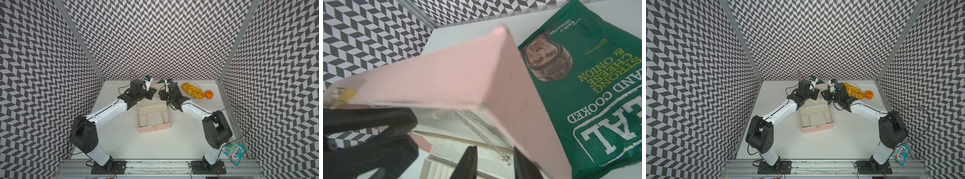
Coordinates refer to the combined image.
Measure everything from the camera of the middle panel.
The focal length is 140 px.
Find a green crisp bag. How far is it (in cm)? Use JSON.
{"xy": [602, 89], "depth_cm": 20.8}
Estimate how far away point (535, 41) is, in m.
0.315
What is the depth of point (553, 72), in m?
0.259
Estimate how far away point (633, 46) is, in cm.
21.4
